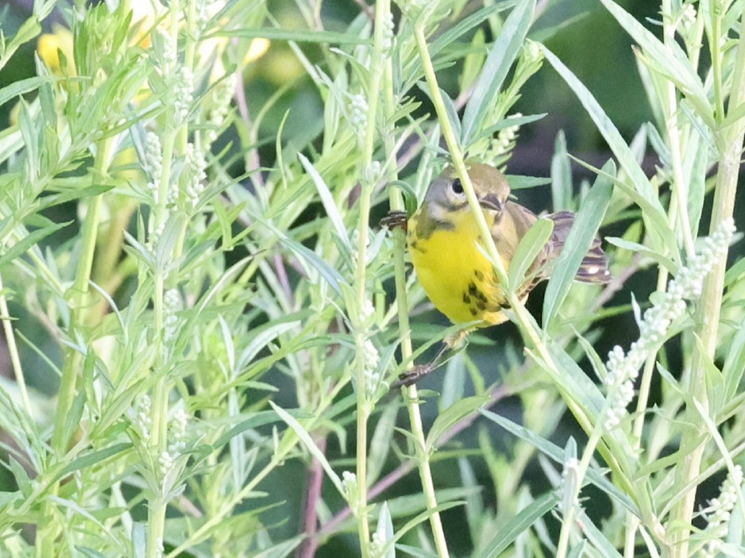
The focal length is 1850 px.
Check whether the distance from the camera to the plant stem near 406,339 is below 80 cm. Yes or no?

yes

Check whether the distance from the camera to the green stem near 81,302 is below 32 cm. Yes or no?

no

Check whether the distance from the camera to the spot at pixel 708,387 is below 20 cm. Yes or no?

no

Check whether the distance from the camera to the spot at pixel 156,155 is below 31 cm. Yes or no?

no

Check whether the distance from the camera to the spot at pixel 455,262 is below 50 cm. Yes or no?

no

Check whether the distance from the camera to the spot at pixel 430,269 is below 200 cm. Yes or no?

yes

